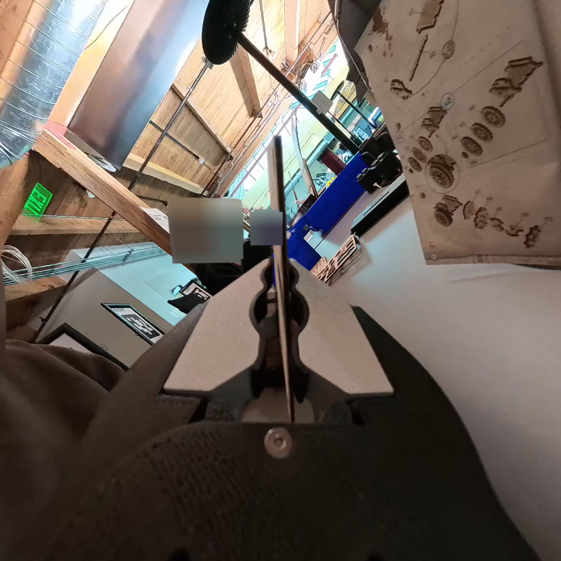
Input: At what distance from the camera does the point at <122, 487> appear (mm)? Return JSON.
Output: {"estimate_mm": 44}
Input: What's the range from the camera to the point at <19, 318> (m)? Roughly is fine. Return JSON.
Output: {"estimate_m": 3.86}
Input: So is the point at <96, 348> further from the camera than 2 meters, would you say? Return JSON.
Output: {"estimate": false}
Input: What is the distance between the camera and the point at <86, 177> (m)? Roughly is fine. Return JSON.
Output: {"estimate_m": 1.94}
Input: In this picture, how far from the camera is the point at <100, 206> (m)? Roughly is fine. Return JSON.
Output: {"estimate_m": 3.83}
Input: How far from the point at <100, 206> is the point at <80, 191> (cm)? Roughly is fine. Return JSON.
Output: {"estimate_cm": 52}
